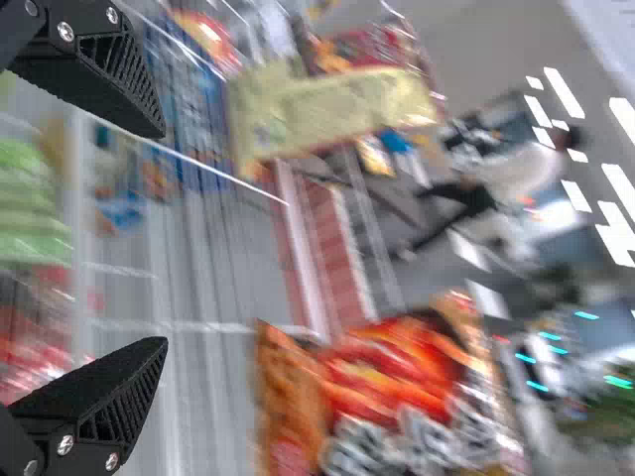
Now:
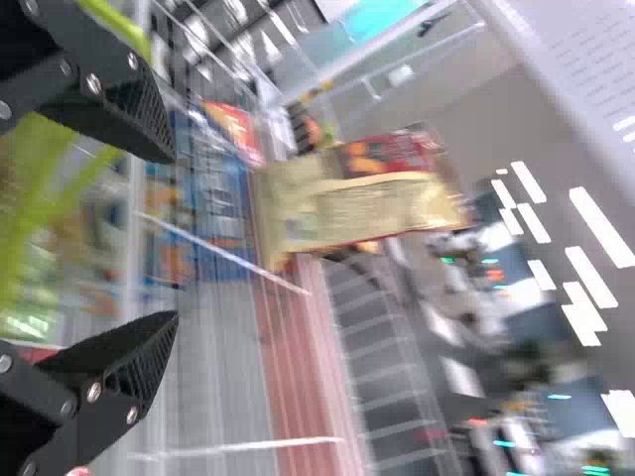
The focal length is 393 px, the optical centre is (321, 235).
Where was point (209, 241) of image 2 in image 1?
[188, 154]
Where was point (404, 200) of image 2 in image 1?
[372, 97]
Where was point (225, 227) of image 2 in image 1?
[203, 140]
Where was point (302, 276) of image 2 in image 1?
[281, 185]
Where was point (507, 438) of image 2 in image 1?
[530, 354]
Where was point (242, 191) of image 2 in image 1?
[215, 101]
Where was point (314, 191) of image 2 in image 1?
[281, 96]
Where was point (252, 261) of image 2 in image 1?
[230, 172]
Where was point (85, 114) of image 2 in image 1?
on the gripper
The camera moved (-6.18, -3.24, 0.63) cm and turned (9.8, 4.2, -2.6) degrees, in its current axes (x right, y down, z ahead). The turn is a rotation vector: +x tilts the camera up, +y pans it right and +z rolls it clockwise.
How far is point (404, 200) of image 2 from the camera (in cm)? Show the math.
Same point in image 1: (372, 97)
Lens distortion: small
Corrected for the turn = (372, 97) rotated by (-9.8, -4.2, 2.6) degrees = (346, 171)
Parallax in x = 346 − 404 = -58 px
Pixels from centre = 346 − 321 = 25 px
Depth = (focal length × move right − pixels from centre × move ahead) ÷ parallax = (393 × (-6.18) − 25 × 0.63) ÷ (-58) = (-2428.74 − 15.75) ÷ (-58) = -2444.49 ÷ (-58) = 42.1 cm
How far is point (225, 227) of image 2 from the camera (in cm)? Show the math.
Same point in image 1: (203, 140)
Lens distortion: small
Corrected for the turn = (203, 140) rotated by (-9.8, -4.2, 2.6) degrees = (177, 202)
Parallax in x = 177 − 225 = -48 px
Pixels from centre = 177 − 321 = -144 px
Depth = (focal length × move right − pixels from centre × move ahead) ÷ parallax = (393 × (-6.18) − (-144) × 0.63) ÷ (-48) = (-2428.74 − (-90.72)) ÷ (-48) = -2338.02 ÷ (-48) = 48.7 cm
